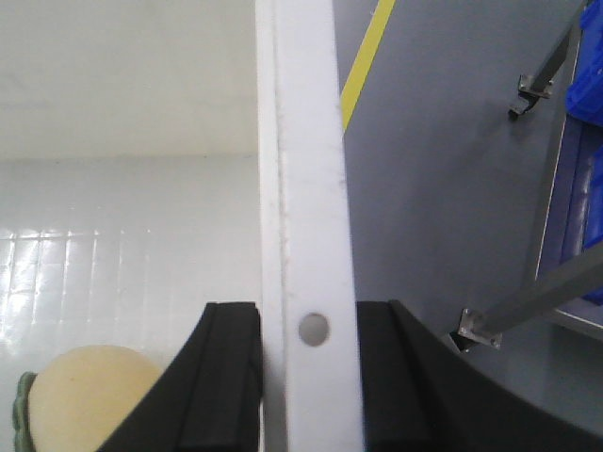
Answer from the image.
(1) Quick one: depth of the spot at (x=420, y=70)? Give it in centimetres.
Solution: 146.8cm
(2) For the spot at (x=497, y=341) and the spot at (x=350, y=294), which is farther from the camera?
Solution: the spot at (x=497, y=341)
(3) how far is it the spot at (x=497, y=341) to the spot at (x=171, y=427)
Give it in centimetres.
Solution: 117.4cm
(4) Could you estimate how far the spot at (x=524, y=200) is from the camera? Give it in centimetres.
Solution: 130.4cm
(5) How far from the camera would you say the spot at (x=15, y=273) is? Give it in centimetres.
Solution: 32.9cm
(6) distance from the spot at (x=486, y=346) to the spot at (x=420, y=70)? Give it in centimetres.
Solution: 84.0cm
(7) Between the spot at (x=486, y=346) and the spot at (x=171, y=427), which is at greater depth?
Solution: the spot at (x=486, y=346)
